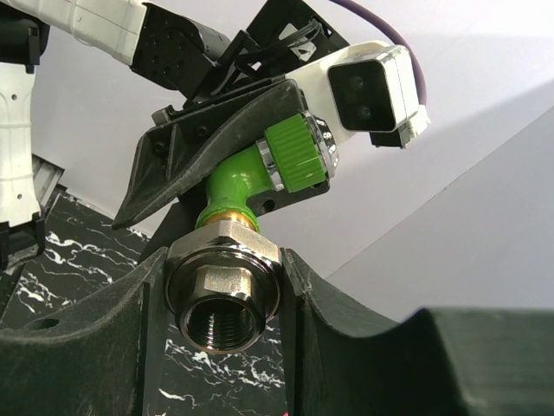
Between the surface at (509, 99) and the surface at (190, 33), which is at greater depth?
surface at (509, 99)

closer one? the surface at (37, 348) / the surface at (138, 372)
surface at (37, 348)

The surface at (428, 87) — depth (inches)?
31.0

Is it the case that the surface at (373, 369) is closer to the camera than the surface at (553, 100)?
Yes

